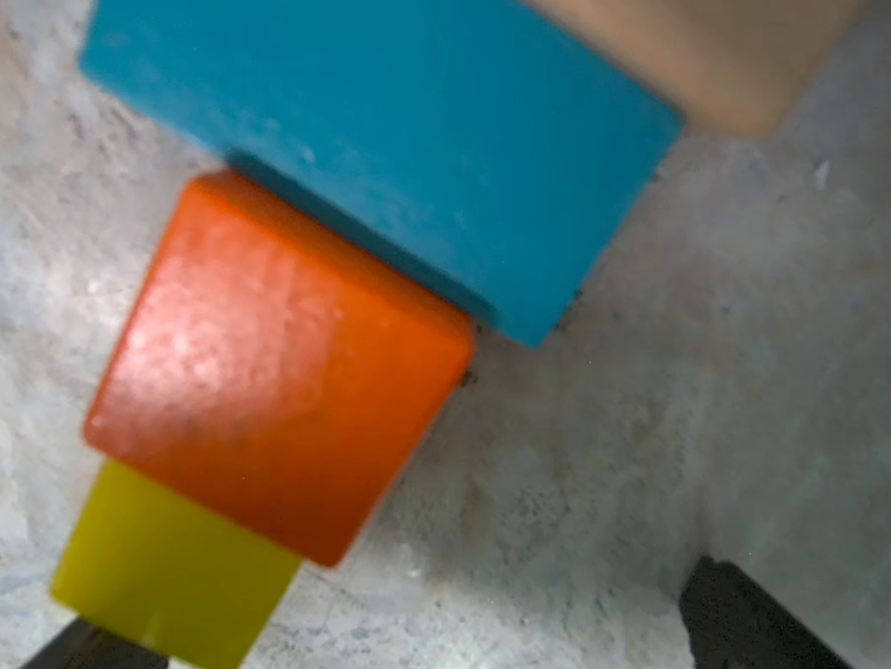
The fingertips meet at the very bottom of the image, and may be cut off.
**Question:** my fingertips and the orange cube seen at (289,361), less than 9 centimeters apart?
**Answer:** Yes

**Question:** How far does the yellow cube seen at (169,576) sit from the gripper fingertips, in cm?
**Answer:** ~4.5 centimeters

